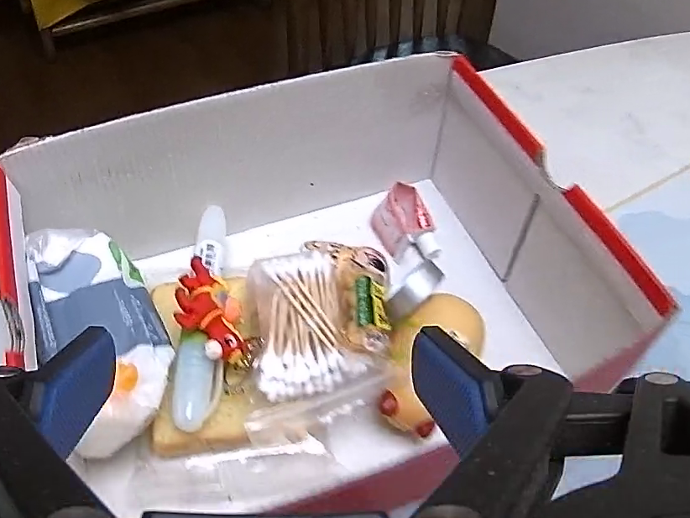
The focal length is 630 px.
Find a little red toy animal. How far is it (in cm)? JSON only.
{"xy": [198, 293], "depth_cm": 30.6}
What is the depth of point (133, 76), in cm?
175.4
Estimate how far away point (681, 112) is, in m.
0.502
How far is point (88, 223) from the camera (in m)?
0.357
